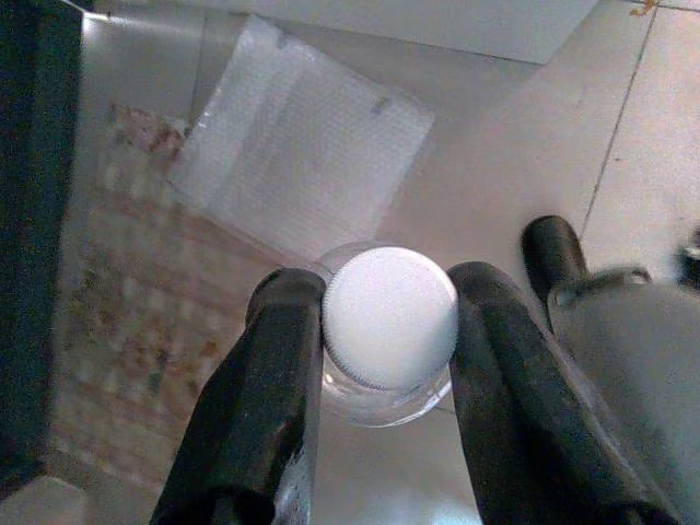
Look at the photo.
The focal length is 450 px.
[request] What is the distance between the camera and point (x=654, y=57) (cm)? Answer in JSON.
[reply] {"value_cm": 55.6}
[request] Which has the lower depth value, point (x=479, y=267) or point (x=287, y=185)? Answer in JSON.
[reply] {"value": "point (x=479, y=267)"}
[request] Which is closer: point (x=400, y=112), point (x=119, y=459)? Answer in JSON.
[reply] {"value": "point (x=400, y=112)"}
